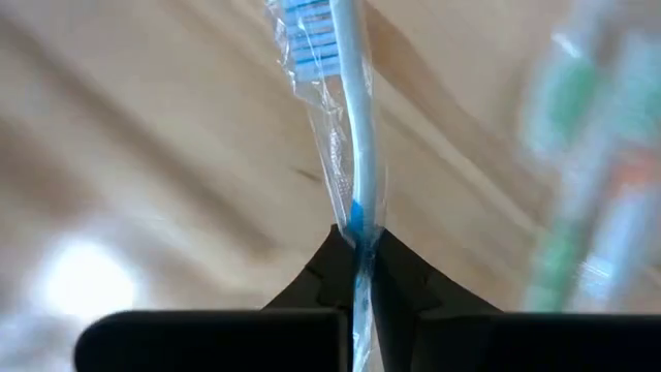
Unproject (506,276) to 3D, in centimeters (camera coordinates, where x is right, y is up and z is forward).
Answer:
(7.6, -3.8, 14.6)

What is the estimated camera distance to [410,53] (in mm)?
124

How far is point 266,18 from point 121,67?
6.8 cm

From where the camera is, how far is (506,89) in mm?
123

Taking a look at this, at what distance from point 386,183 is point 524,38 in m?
0.07

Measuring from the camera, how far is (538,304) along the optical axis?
14.7 cm

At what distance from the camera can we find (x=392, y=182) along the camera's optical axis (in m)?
0.14

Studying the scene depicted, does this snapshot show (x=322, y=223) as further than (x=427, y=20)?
Yes

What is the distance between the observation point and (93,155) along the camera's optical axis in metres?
0.16

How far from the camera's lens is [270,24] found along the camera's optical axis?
0.13 m

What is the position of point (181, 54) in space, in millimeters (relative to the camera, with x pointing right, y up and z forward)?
(-62, 55, 136)

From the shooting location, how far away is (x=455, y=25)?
118 mm

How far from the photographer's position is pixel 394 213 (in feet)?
0.47

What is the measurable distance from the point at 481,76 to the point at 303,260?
4.26 inches

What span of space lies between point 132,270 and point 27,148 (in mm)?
77

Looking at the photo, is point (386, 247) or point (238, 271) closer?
point (386, 247)

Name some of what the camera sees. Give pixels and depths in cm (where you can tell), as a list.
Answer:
- clear wrapper (346,115)
- handle (358,221): 9.6 cm

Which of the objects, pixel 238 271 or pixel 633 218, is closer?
pixel 633 218
